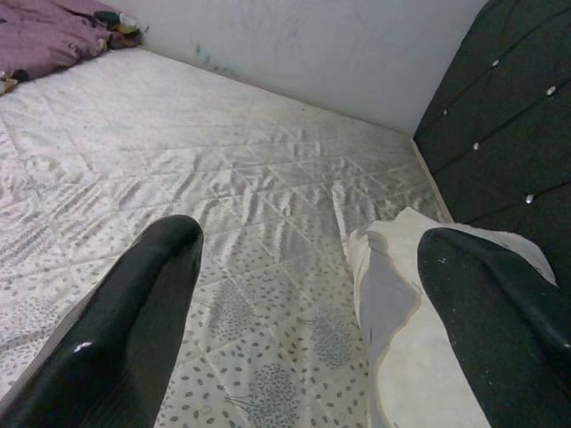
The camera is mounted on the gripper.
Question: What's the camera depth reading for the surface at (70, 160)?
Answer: 66.5 cm

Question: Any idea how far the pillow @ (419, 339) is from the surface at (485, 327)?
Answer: 36.9 cm

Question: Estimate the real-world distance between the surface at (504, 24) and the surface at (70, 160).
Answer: 106.8 cm

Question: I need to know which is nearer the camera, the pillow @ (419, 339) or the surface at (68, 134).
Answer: the pillow @ (419, 339)

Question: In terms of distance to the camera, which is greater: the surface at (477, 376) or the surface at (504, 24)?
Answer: the surface at (504, 24)

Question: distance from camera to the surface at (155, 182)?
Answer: 68.8 cm

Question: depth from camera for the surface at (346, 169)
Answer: 96.3 cm

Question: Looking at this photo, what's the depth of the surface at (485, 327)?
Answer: 7.4 cm

